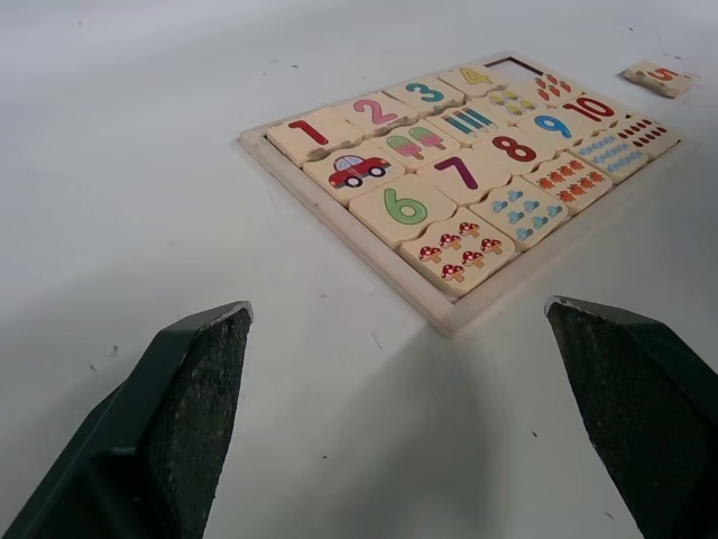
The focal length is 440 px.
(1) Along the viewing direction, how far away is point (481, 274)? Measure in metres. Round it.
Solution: 0.15
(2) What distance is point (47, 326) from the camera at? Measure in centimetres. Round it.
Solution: 12
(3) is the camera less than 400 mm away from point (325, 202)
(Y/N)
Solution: Y.
